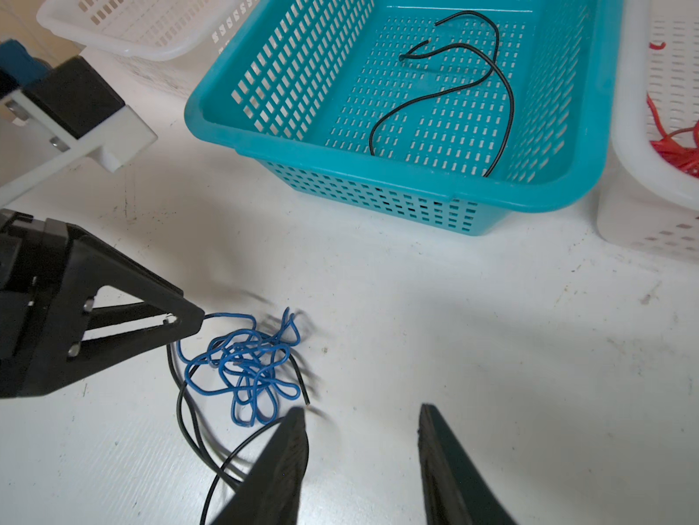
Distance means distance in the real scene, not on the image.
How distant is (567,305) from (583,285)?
0.064 ft

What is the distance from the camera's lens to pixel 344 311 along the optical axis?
9.59 inches

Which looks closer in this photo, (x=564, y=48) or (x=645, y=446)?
(x=645, y=446)

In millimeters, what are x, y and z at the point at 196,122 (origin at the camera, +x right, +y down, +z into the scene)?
(-108, -92, 209)

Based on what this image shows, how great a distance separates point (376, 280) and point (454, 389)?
3.75 inches

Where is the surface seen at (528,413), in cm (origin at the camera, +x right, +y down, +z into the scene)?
(11.8, 9.2, 19.1)

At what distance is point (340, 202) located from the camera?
0.281m

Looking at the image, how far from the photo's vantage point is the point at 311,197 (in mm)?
296

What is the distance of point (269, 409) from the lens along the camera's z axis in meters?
0.227

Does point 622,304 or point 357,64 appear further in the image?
point 357,64

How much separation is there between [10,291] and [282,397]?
161 millimetres

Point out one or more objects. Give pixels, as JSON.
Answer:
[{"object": "black cable", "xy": [180, 404]}]

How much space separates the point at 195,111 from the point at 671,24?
1.500 ft

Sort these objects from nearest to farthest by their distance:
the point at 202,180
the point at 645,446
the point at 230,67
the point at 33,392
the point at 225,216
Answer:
1. the point at 33,392
2. the point at 645,446
3. the point at 230,67
4. the point at 225,216
5. the point at 202,180

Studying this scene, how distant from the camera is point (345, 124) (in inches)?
12.60

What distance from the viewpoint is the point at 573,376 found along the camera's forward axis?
194 millimetres

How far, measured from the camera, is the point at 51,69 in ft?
0.426

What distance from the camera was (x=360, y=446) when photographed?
205 millimetres
